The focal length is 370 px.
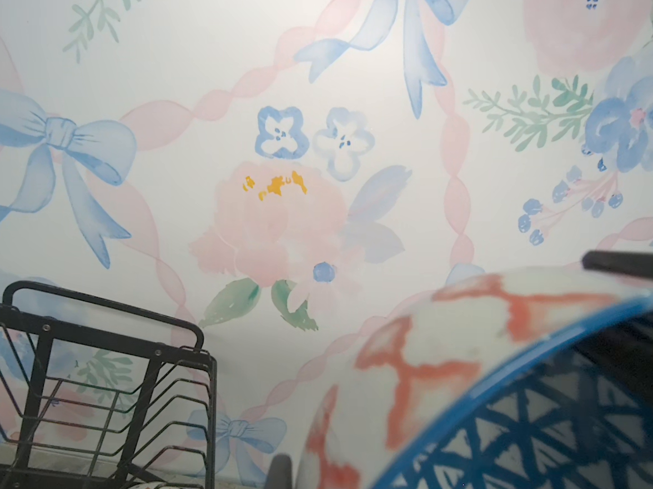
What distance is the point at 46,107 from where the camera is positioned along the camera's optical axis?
36.2cm

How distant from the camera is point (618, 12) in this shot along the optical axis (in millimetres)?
462

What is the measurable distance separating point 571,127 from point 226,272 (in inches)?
18.24

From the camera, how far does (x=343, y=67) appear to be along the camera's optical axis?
16.43 inches

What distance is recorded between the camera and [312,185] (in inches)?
17.60

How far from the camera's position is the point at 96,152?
0.384 meters

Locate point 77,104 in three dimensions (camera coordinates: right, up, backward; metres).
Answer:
(-0.252, 0.132, -0.368)

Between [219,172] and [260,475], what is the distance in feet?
1.431

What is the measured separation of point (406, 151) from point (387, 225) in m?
0.087

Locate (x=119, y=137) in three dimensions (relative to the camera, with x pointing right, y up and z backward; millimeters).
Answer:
(-219, 105, -386)

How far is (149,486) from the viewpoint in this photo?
1.174 feet

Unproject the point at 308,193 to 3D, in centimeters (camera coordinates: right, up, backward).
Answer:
(-2.4, 5.6, -44.9)

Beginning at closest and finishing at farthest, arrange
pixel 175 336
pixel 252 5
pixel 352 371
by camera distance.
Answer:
pixel 352 371, pixel 252 5, pixel 175 336

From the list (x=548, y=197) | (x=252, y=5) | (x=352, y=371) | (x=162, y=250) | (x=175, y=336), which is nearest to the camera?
(x=352, y=371)

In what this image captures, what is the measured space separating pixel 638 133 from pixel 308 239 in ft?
1.466

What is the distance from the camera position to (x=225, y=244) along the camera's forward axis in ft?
1.458

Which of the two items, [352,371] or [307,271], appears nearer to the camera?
[352,371]

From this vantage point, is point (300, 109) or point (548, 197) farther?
point (548, 197)

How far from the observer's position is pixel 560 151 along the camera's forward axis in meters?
0.501

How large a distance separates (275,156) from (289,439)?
391 mm

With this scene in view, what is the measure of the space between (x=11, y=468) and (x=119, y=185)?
0.289 metres

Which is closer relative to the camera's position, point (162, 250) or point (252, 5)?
point (252, 5)

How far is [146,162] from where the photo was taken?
39.9cm
